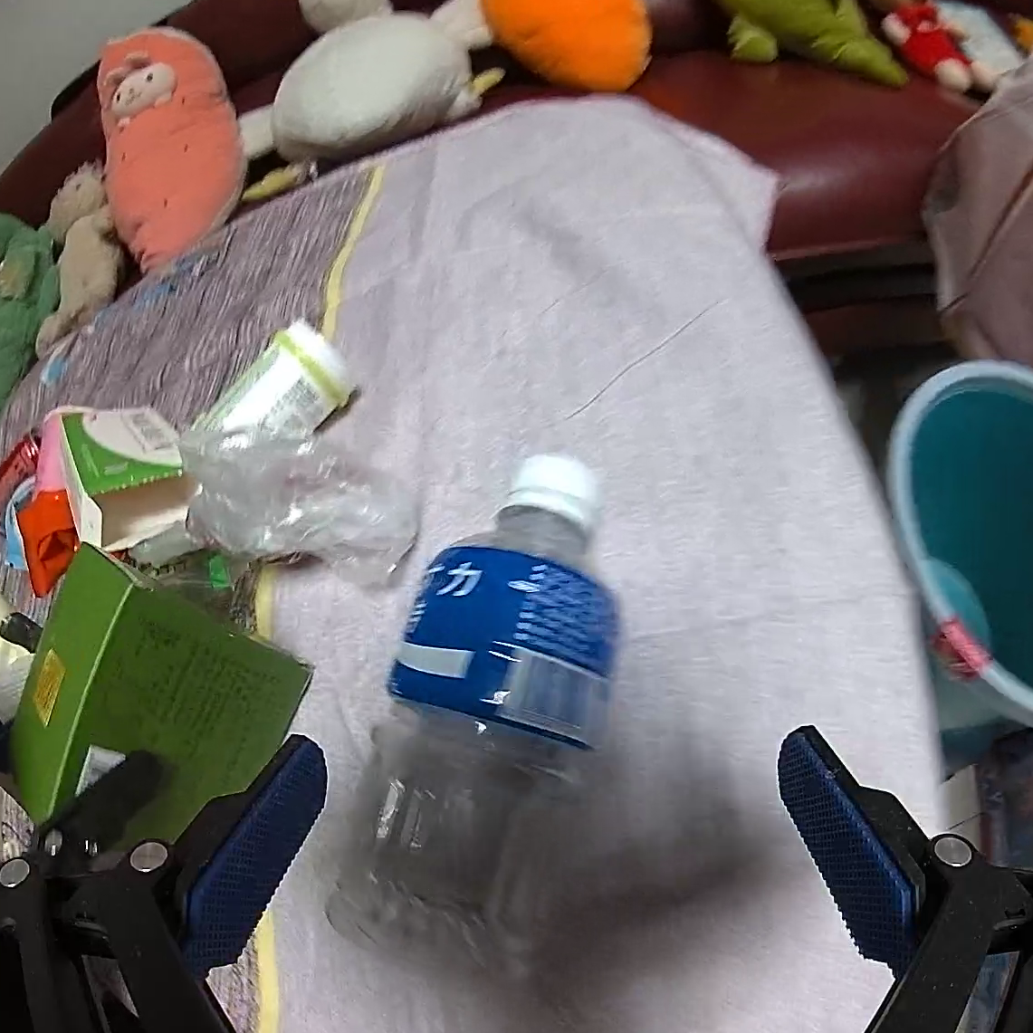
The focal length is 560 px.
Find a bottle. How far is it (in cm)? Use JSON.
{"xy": [505, 656], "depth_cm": 13.5}
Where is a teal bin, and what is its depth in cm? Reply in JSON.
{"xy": [1028, 522], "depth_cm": 33.1}
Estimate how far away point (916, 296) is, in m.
0.524
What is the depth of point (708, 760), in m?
0.171
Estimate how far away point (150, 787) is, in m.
0.135
